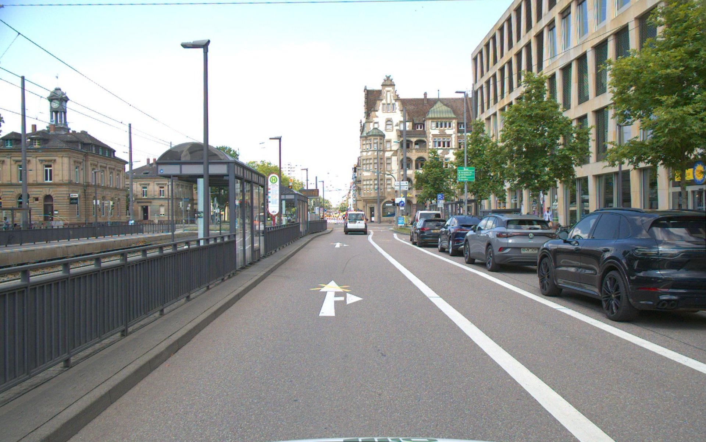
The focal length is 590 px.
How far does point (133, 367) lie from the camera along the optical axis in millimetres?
5543

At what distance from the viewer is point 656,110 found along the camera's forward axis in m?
14.0

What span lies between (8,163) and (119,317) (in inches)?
3330

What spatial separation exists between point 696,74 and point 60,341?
15.4 m

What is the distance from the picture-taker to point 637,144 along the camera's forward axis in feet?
51.5

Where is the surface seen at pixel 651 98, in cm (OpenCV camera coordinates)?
(761, -294, 1541)

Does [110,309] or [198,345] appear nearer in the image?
[110,309]

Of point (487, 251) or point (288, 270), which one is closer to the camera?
point (288, 270)

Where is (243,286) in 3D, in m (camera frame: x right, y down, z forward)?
(-2.30, 1.30, 11.85)

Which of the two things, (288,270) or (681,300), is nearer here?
(681,300)

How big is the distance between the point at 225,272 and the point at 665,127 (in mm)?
10613

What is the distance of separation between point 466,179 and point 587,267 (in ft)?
83.5

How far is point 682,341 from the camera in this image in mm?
7552

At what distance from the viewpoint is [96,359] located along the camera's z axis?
583 cm

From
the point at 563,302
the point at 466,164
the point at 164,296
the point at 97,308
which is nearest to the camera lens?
the point at 97,308

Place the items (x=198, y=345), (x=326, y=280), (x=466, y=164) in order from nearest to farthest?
(x=198, y=345) < (x=326, y=280) < (x=466, y=164)

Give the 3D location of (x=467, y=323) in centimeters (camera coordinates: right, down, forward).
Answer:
(156, 145, 856)

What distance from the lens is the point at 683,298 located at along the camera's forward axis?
326 inches

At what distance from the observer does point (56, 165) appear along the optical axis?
78818 mm

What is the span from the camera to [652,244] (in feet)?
27.9

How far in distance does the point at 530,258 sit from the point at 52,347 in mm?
13497

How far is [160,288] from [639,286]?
6.64 metres

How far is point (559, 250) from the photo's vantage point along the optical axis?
37.9 ft
